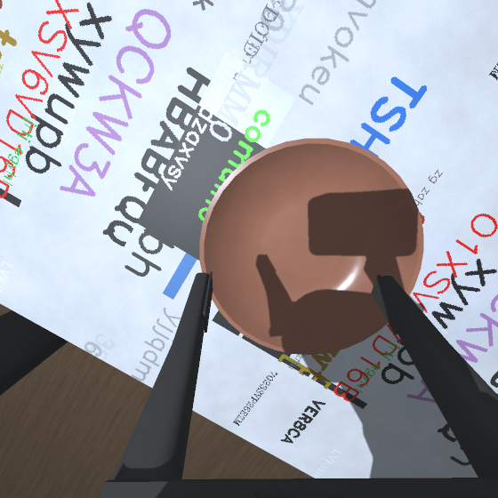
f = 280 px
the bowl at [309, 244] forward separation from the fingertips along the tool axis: 8.1 centimeters
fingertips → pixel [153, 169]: 14.0 centimeters
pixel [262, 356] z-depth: 22.7 centimeters
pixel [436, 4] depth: 17.0 centimeters
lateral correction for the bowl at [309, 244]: Right by 2.7 centimeters
